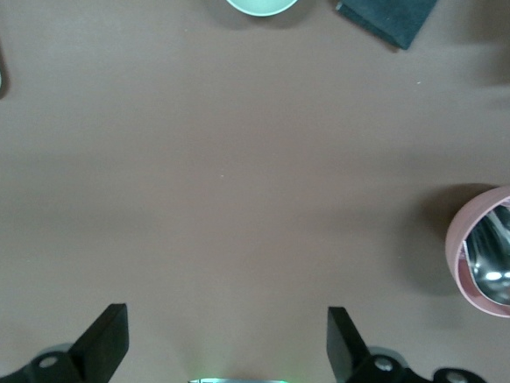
What's the left-right, up-down, front-back correction to get the jaws on the pink bowl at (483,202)? [cm]
=> 32.1 centimetres right, 1.0 centimetres up and 28.5 centimetres forward
